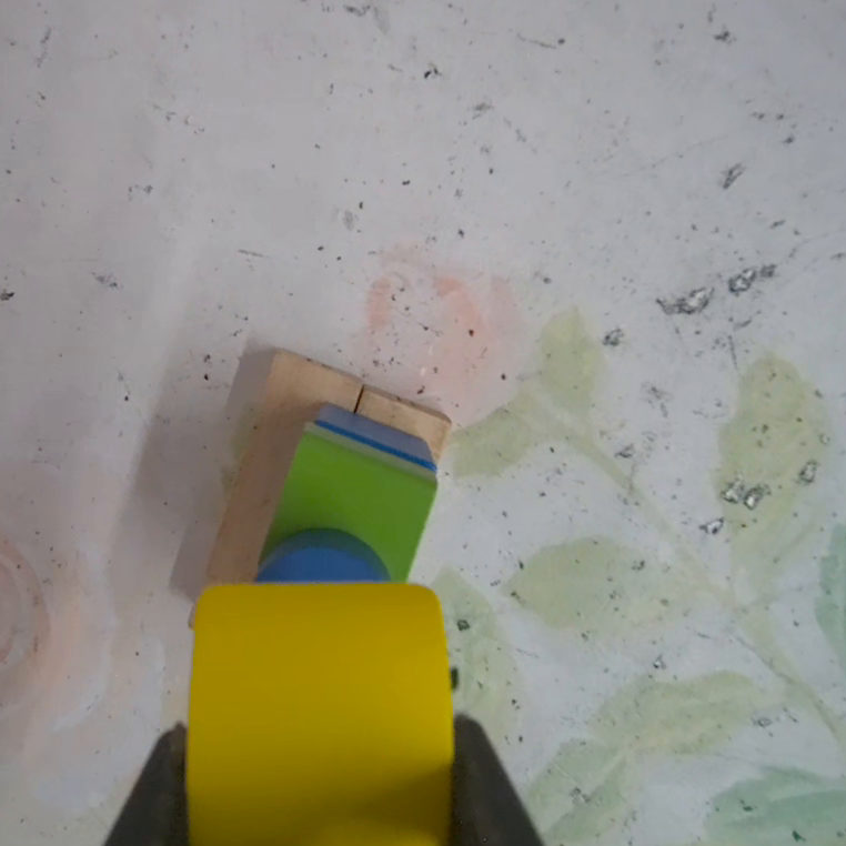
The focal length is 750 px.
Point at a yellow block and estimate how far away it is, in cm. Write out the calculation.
Position in the image: (320, 666)
Edge pixels: (189, 728), (453, 728)
Apparent size = 453 - 189 = 264 px
Physical size ≈ 2.9 cm
Distance from the camera = focal length · physical size / apparent size = 750 · 2.9 / 264 = 8.2 cm
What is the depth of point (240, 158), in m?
0.211
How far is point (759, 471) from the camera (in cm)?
20.5
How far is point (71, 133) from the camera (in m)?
0.213
